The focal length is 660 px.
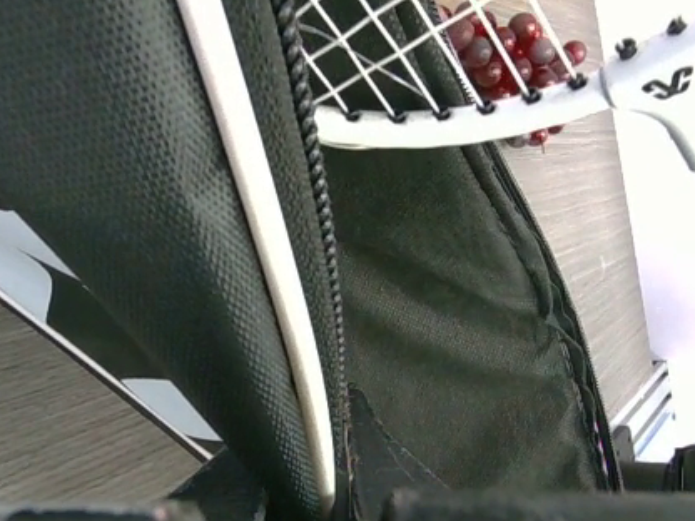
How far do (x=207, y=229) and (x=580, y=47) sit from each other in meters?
0.55

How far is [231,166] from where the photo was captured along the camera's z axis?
0.252ft

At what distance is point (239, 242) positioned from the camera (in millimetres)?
79

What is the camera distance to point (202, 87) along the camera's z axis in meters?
0.07

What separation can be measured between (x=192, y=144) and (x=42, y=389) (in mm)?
188

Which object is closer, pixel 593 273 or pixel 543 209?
pixel 543 209

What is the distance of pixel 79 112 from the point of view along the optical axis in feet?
0.23

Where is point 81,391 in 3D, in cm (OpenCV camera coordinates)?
(-9.9, 4.9, 23.7)

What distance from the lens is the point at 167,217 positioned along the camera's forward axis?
75mm

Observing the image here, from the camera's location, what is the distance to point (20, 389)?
22.0cm

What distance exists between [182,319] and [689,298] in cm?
87.1

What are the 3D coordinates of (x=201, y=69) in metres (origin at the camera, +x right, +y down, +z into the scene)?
(-0.016, -0.021, 0.072)

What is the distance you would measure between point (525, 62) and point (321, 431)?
1.446ft

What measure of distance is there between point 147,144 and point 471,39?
1.392ft

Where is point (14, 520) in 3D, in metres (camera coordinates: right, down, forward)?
(-0.018, 0.014, 0.033)

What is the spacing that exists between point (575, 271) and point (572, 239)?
0.03m

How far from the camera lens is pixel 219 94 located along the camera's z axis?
0.241 feet

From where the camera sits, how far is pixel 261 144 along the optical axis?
7.8 cm

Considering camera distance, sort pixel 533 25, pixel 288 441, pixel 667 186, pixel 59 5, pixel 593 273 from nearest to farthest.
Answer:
pixel 59 5
pixel 288 441
pixel 533 25
pixel 593 273
pixel 667 186

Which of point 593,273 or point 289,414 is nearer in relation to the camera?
point 289,414

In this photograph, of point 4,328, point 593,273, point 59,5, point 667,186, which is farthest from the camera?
point 667,186

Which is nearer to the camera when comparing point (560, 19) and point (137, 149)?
point (137, 149)

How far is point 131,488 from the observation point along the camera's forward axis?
0.25 meters
